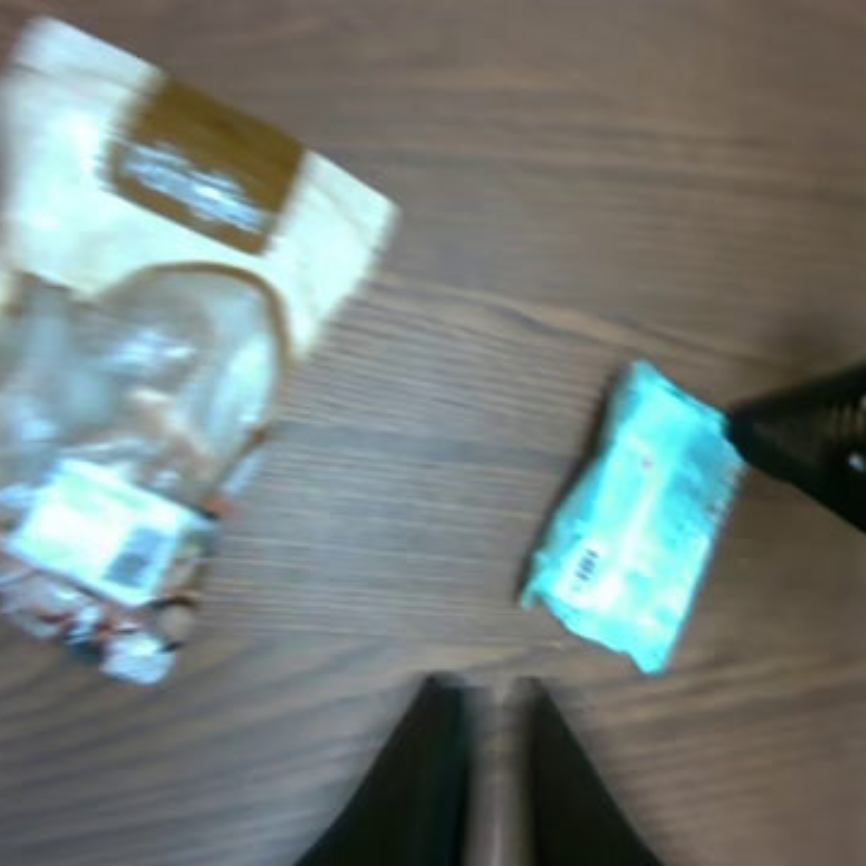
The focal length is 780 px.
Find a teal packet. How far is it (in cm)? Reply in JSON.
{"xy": [619, 561], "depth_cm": 35.5}
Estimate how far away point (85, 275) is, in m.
0.29
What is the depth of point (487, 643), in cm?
35.2
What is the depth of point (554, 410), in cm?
37.7
